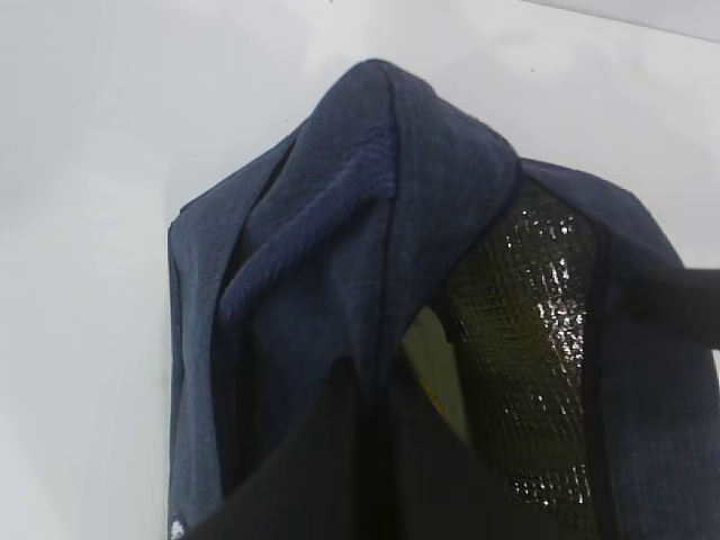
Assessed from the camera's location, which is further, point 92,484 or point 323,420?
point 92,484

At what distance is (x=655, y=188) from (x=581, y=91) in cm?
8.1

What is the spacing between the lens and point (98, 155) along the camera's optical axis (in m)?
0.276

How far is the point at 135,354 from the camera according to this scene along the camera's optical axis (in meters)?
0.255

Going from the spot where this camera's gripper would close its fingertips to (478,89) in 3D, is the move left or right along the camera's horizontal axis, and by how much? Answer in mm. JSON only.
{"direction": "right", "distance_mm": 72}

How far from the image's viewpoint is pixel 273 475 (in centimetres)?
7.5

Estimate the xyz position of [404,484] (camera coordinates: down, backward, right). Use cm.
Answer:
(3.0, -7.3, 0.6)

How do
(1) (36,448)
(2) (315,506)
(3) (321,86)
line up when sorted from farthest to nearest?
(3) (321,86), (1) (36,448), (2) (315,506)

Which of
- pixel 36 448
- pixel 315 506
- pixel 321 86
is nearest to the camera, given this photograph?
pixel 315 506

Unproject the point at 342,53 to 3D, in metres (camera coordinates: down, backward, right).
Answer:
(-0.121, -0.335, -0.012)

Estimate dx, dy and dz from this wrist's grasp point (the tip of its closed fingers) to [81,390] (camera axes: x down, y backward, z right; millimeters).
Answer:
(27, -123, -125)

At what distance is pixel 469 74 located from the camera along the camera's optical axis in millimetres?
356

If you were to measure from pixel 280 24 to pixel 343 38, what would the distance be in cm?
3.8

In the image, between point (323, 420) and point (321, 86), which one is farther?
point (321, 86)

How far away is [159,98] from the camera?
0.294 metres

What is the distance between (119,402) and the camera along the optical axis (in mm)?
246

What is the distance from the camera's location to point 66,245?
25.9 cm

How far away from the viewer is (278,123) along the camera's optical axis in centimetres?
30.9

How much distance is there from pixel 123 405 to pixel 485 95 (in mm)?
273

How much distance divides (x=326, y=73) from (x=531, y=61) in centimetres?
14.4

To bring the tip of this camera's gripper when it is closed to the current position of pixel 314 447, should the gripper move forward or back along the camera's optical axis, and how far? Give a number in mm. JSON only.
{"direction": "back", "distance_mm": 38}

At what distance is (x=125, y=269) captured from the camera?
0.264 metres

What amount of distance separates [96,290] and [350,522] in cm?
23.0

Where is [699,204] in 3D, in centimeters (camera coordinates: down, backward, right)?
(-3.3, -37.4, 22.6)

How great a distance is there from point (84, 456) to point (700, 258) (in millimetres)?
368

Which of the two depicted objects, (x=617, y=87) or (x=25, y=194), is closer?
(x=25, y=194)

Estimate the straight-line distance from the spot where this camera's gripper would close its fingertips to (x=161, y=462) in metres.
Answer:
0.166
